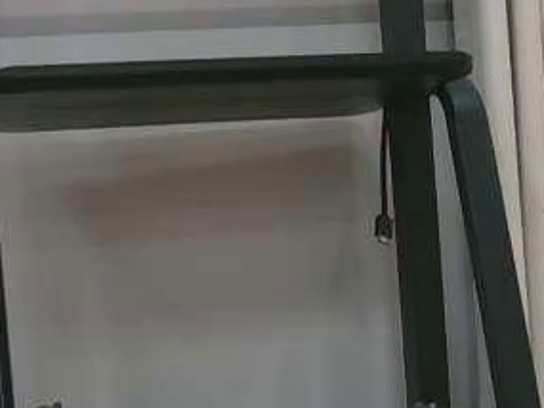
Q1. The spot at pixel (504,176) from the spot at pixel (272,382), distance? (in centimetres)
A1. 40.1

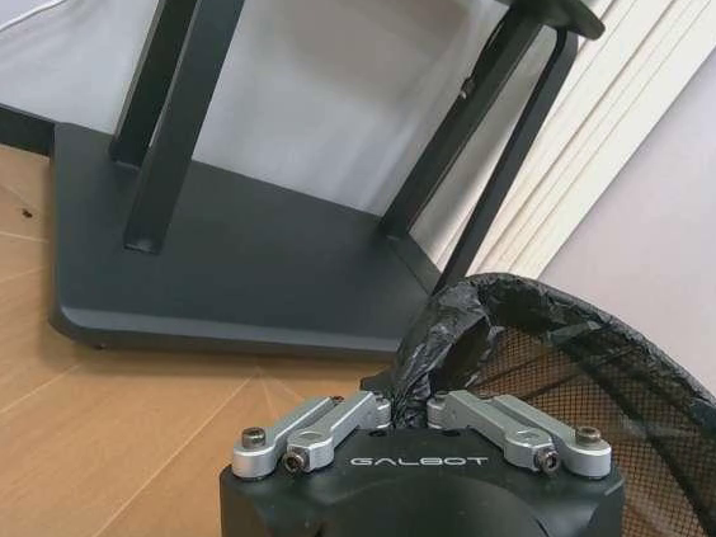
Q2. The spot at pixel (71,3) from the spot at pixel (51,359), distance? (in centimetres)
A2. 50.9

